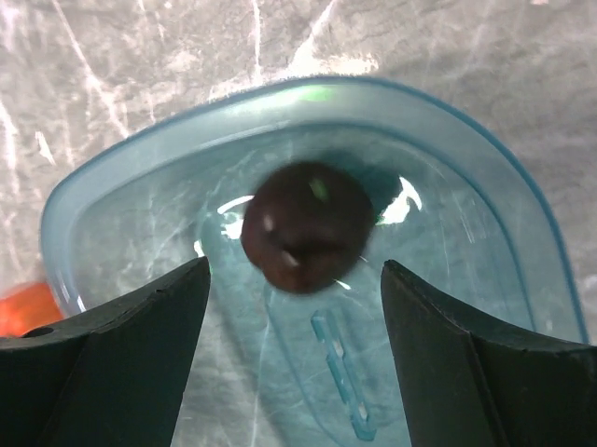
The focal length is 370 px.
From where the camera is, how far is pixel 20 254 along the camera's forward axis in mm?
368

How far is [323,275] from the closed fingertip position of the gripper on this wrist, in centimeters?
3.4

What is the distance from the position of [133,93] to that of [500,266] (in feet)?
0.789

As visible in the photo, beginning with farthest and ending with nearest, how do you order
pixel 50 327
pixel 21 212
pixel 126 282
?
pixel 21 212, pixel 126 282, pixel 50 327

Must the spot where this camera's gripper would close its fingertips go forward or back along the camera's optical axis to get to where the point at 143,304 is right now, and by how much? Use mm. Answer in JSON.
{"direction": "back", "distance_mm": 55}

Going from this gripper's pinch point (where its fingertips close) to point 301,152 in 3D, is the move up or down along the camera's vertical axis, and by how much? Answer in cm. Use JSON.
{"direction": "up", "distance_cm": 5.7}

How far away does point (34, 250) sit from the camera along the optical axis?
35.4cm

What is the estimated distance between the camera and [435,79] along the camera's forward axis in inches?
6.54

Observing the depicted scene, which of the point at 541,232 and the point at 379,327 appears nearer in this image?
the point at 541,232

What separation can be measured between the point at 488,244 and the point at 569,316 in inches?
2.15

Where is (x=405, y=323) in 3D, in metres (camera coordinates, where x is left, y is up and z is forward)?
(-0.030, -0.031, 0.110)

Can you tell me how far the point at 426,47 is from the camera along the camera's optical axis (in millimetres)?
163

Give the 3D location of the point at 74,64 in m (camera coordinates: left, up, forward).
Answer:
(0.157, 0.106, 0.245)

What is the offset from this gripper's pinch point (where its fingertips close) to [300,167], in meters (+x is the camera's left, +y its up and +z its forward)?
(-0.003, 0.045, 0.033)

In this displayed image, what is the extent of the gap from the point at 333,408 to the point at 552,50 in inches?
10.21

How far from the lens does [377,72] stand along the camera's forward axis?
17.4cm

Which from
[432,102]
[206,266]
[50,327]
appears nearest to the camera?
[50,327]

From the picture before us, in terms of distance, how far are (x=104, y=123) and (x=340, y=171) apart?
17.8cm

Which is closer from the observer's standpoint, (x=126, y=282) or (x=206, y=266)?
(x=206, y=266)

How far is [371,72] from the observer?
0.175 metres

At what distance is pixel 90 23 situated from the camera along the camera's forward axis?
227 mm

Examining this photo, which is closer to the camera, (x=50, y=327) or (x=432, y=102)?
(x=50, y=327)

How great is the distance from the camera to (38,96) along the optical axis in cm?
27.0

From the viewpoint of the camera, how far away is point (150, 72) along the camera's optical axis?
0.733 feet

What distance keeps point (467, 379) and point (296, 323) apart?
0.649ft

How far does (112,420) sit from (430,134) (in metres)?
0.164

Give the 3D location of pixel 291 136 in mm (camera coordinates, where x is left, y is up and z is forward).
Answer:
(8, 47, 203)
